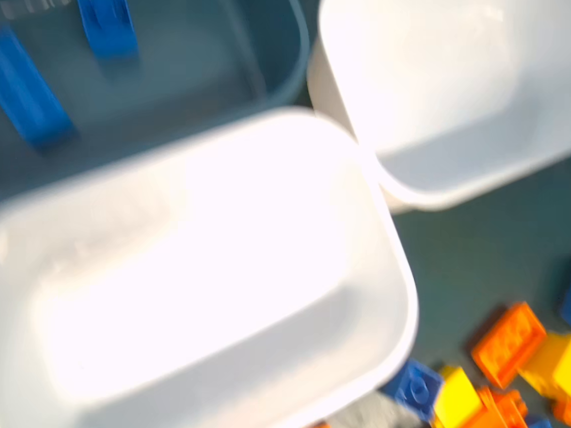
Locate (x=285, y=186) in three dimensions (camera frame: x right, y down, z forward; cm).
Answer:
(-0.1, -1.8, 26.1)

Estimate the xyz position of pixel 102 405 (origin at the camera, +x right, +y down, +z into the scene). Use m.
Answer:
(-0.124, 0.120, 0.204)

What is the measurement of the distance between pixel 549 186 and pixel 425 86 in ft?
0.495

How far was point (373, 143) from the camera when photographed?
302 millimetres

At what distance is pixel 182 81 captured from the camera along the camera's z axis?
0.265 metres

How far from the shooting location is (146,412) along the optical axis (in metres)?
0.211

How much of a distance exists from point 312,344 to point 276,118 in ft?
0.509

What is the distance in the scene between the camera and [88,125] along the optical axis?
0.239 m

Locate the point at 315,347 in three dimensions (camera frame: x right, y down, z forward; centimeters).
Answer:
(2.2, 9.7, 25.1)

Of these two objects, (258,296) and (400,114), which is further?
(400,114)

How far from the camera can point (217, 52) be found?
27.7 centimetres

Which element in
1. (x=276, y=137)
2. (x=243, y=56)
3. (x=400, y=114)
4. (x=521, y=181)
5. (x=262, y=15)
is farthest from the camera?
(x=521, y=181)

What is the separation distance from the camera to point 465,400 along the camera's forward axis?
26.6cm

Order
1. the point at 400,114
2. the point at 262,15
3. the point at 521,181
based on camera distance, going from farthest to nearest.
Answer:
the point at 521,181 > the point at 400,114 > the point at 262,15

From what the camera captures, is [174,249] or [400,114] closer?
[174,249]

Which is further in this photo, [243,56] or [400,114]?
[400,114]

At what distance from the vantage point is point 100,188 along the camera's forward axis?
179 millimetres

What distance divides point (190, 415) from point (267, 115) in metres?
0.195

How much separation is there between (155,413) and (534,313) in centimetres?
33.5

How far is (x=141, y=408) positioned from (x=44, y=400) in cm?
5.9

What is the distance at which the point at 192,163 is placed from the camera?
8.05 inches

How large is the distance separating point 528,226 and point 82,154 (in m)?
0.384

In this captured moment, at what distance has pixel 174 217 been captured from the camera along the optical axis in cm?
24.2
